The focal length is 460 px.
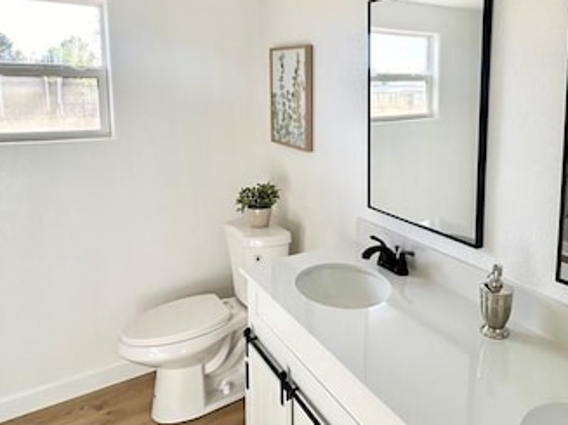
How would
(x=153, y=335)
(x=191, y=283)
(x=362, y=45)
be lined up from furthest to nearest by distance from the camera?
(x=191, y=283) > (x=153, y=335) > (x=362, y=45)

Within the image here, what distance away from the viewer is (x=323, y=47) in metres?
1.99

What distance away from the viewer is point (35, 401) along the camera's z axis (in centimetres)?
265

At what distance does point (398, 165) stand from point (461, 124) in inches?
14.2

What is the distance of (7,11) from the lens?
7.33ft

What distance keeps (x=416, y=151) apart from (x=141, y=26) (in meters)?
1.62

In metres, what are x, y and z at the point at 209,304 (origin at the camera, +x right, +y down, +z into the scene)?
(-0.33, 0.44, 2.53)

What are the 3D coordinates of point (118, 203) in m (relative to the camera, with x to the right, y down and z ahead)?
(-0.79, -0.07, 2.57)

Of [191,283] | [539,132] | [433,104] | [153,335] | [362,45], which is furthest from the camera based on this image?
[191,283]

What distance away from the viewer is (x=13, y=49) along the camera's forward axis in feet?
7.48

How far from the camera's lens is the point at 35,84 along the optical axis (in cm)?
235

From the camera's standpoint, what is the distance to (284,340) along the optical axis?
58.5 inches

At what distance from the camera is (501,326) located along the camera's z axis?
1.14m

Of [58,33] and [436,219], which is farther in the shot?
[58,33]

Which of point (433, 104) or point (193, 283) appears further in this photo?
point (193, 283)

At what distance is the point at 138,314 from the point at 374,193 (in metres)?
1.54

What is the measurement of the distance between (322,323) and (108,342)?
174 cm

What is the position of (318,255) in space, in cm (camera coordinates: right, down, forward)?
(15, 16, 183)

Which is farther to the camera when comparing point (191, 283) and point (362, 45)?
point (191, 283)

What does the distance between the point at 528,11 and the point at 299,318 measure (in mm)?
1042

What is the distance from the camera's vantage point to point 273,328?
1.56m

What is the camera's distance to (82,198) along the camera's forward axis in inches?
98.4

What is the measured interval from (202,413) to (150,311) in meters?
0.54
